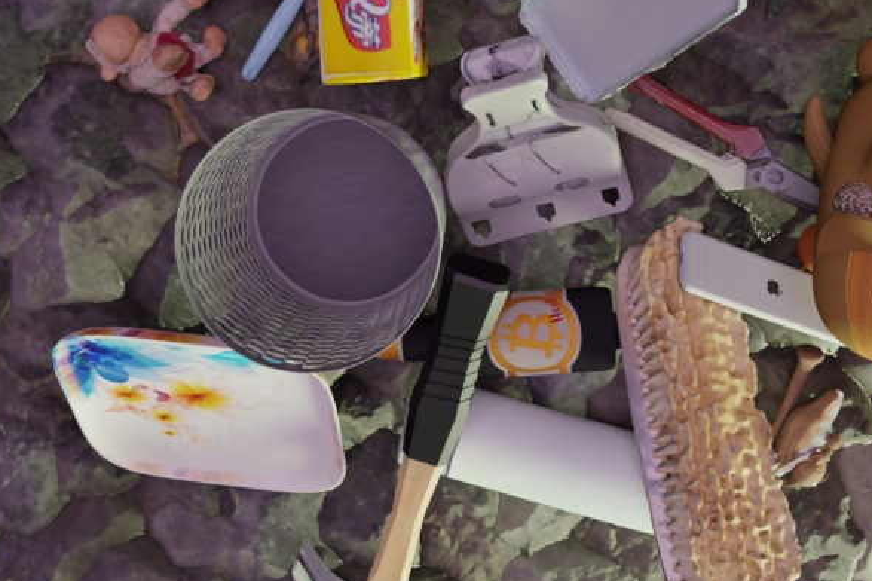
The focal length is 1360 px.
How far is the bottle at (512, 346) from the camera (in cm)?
95.5
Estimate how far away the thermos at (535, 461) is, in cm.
95.7
